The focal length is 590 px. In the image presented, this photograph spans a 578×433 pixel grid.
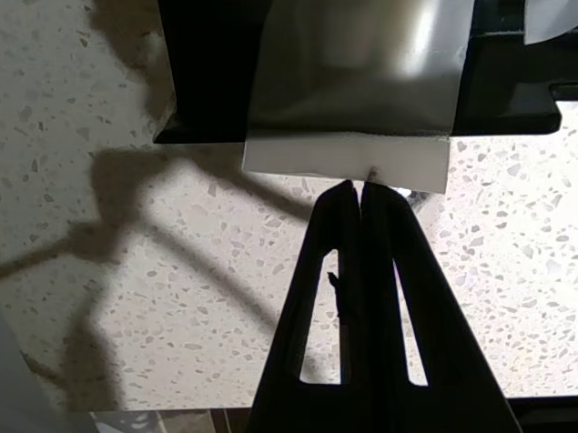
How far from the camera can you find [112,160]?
0.196 m

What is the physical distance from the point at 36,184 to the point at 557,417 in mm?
427

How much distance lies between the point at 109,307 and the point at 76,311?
0.046 ft

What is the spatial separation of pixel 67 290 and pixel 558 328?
19.6 cm

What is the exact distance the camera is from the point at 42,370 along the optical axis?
262mm

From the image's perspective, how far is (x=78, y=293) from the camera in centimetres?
23.3

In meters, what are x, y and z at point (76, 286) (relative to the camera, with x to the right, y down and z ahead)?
(-0.081, 0.027, 0.231)

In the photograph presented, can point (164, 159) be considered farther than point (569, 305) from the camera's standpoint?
No

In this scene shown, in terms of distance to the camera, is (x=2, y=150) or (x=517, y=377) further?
(x=517, y=377)

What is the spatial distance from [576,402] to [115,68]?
1.501ft

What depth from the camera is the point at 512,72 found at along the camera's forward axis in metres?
0.135

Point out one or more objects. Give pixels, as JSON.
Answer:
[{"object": "toothbrush pack", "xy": [357, 34]}]

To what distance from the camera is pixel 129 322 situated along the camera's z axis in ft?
0.794

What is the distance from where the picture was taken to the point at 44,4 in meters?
0.166

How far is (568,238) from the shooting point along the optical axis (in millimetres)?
209

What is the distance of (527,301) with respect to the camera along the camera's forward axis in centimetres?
22.9

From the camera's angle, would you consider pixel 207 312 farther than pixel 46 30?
Yes

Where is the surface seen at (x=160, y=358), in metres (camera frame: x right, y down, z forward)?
(-0.054, 0.061, 0.256)
